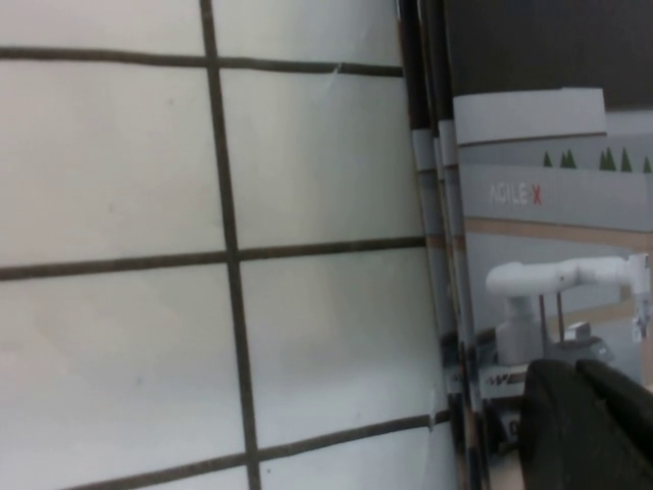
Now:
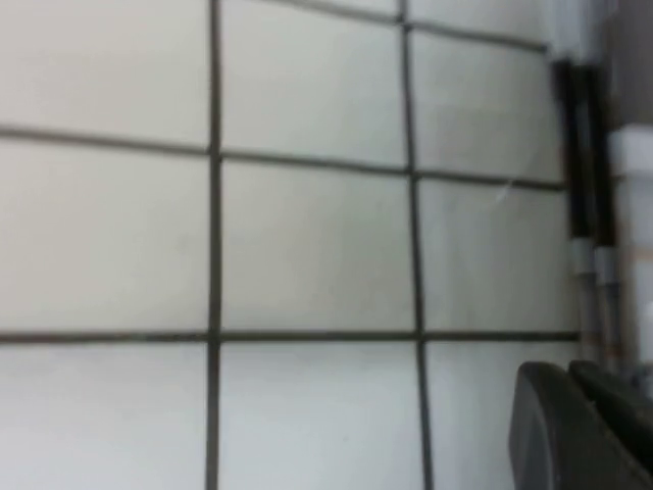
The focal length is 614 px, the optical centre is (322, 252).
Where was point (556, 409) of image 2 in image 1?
on the gripper
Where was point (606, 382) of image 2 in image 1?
on the gripper
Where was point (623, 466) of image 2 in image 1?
on the gripper
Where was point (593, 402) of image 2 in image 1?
on the gripper
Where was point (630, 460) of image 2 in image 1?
on the gripper
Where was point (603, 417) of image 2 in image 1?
on the gripper
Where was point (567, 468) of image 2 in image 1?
on the gripper
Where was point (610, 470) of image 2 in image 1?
on the gripper
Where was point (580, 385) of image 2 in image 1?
on the gripper
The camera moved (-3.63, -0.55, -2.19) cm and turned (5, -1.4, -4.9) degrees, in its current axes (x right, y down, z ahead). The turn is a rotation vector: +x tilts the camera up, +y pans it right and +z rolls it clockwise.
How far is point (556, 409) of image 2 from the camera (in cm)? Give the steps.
Match in image 1: it moves with the camera, so can't triangulate
Estimated depth ≈ 9.1 cm
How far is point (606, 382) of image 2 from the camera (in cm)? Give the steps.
Match in image 1: it moves with the camera, so can't triangulate
Estimated depth ≈ 10.1 cm
